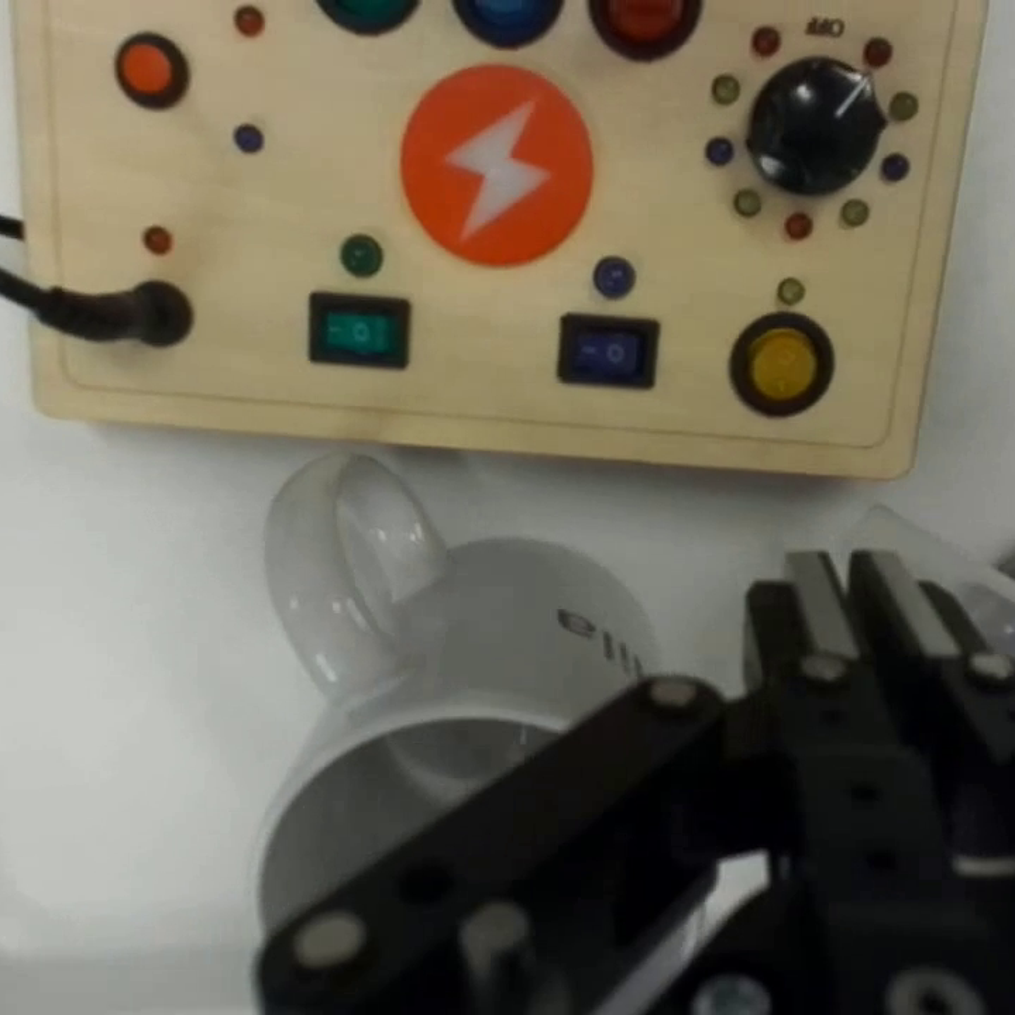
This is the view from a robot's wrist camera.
Q1. How much distance lies between the blue switch @ (606, 351) and the yellow button @ (787, 370), point to point?
A1. 0.040 m

Q2. Can the hand, opened 0.06 m, get around the black dial? Write 1 for yes and 0 for no.
A2. 1

Q3. Estimate the distance between the camera and the black dial.
A3. 0.199 m

